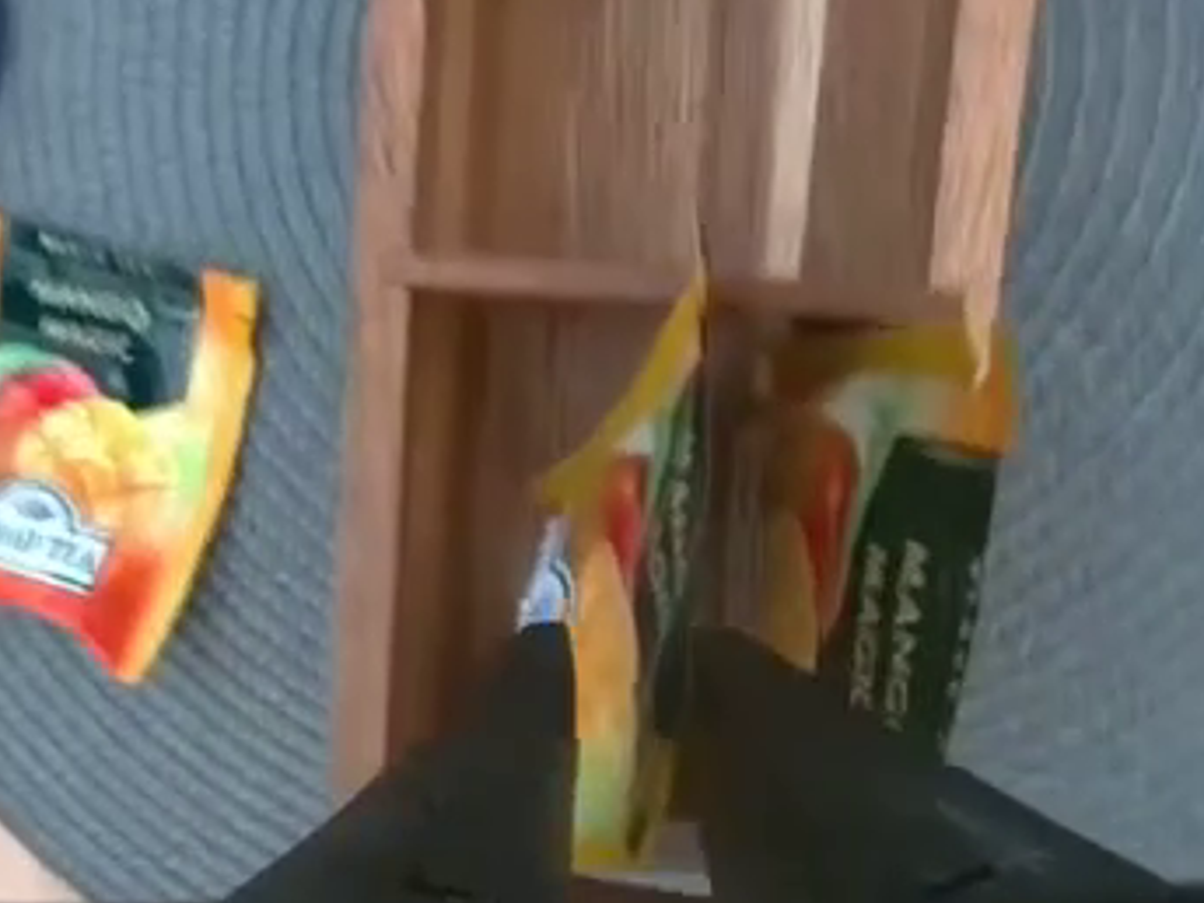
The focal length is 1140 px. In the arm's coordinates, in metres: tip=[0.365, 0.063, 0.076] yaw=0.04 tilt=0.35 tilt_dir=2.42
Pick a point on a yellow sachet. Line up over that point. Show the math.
Yellow sachet: pixel (631, 600)
Going straight down, the gripper lands at: (642, 672)
Error right in the image ≈ -0.001 m
Error up in the image ≈ 0.007 m
Image right, in the arm's axes = (cos(yaw), sin(yaw)) = (cos(0.04), sin(0.04)) = (0.999, 0.040)
Image up, in the arm's axes = (-sin(yaw), cos(yaw)) = (-0.040, 0.999)
Move = error right × image right + error up × image up = -0.001 × (0.999, 0.040) + 0.007 × (-0.040, 0.999) = (-0.001, 0.007) m
Goal = tip + move = (0.365, 0.063) + (-0.001, 0.007) = (0.364, 0.070) m
Distance to move = √((-0.001)² + 0.007²) = 0.007 m
Already lined up (within 0.02 m)? 0.007 < 0.02, so yes
